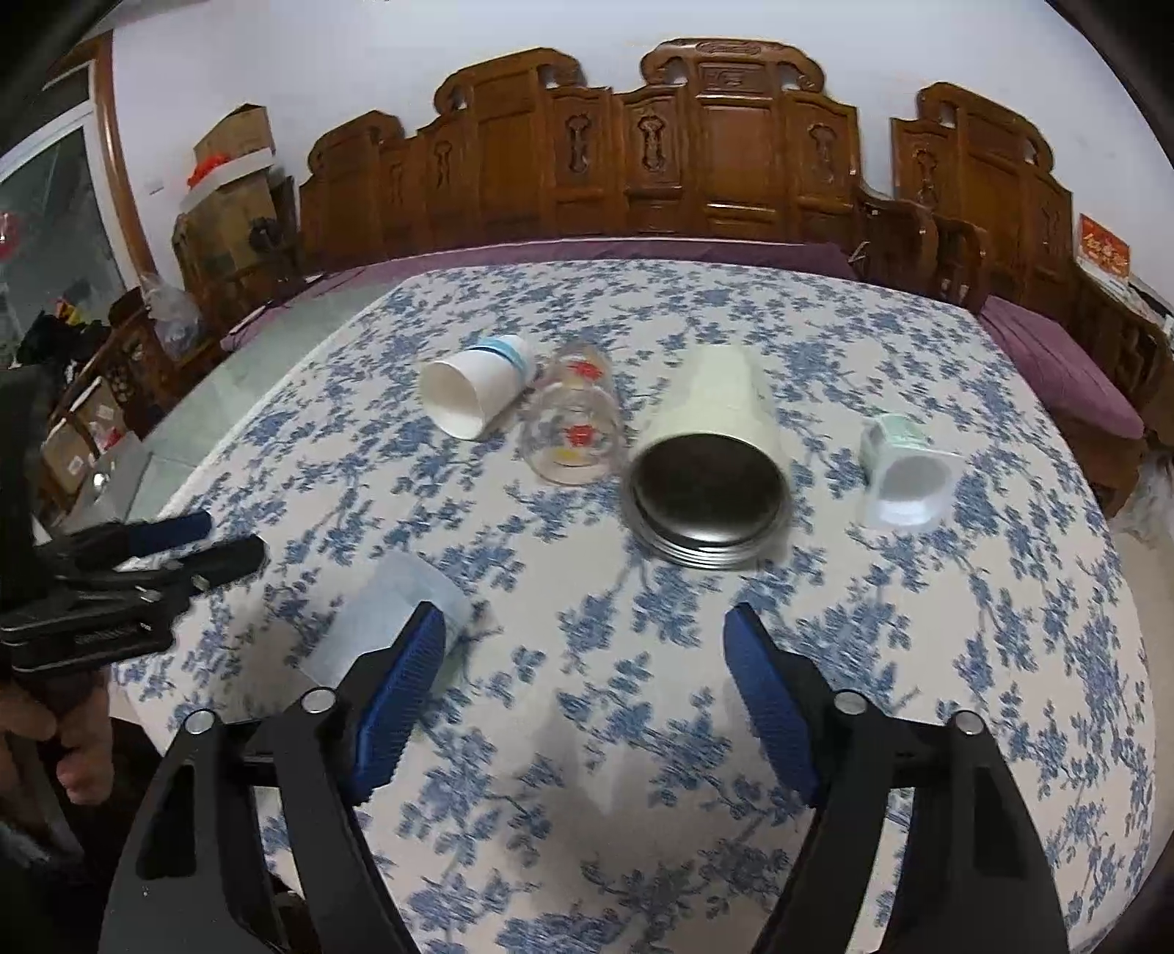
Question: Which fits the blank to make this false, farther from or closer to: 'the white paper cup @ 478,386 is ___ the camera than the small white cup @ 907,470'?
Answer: Closer to.

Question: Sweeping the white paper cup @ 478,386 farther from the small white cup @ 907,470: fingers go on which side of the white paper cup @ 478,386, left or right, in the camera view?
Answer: Right.

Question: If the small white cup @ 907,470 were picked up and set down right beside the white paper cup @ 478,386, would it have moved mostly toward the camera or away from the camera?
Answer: Away from the camera.

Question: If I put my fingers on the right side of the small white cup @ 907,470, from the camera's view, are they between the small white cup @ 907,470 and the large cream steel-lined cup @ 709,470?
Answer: No.

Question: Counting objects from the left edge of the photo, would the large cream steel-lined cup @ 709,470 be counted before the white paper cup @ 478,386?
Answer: No.

